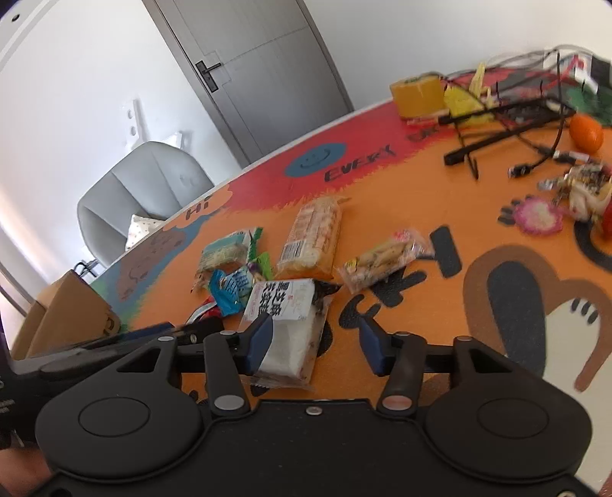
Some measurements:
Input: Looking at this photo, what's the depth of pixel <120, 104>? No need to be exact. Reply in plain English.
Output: Close to 136 cm.
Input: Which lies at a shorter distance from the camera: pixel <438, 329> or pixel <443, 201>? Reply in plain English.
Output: That's pixel <438, 329>.
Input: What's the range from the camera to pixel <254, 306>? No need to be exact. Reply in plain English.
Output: The camera is 18 cm from pixel <254, 306>.
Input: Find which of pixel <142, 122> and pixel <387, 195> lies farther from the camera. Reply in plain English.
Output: pixel <142, 122>
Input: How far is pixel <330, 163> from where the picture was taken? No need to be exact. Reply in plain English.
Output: It's about 36 cm away.
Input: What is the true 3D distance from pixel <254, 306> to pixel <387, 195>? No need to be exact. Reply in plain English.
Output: Straight line: 16 cm.
